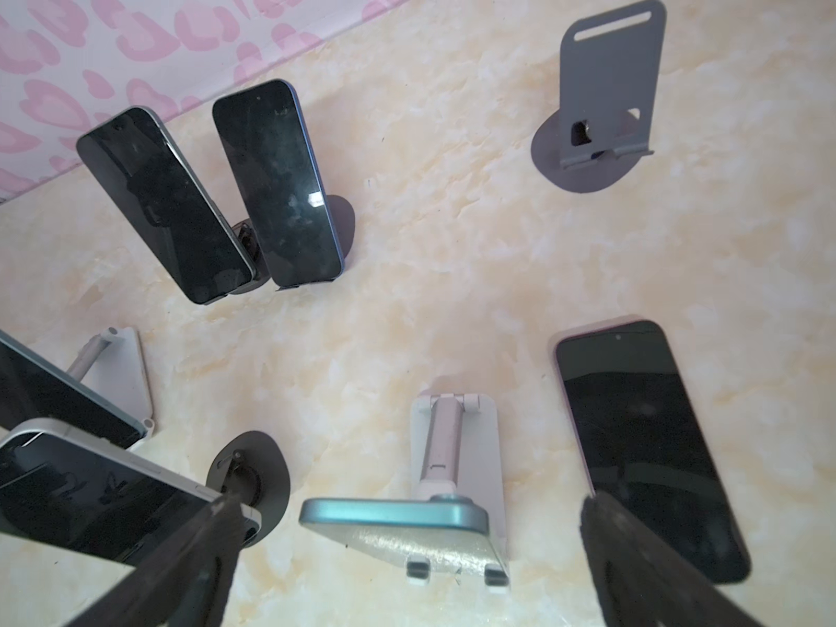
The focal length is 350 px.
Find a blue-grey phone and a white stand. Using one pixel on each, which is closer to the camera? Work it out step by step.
Blue-grey phone: pixel (41, 388), depth ≈ 28.8 cm
White stand: pixel (106, 367), depth ≈ 38.1 cm
Comparison: 28.8 < 38.1
Closer to the camera: blue-grey phone
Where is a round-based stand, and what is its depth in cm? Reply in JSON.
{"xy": [250, 471], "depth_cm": 29.9}
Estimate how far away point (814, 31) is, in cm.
26.8
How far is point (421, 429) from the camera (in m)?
0.27
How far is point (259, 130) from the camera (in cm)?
27.3
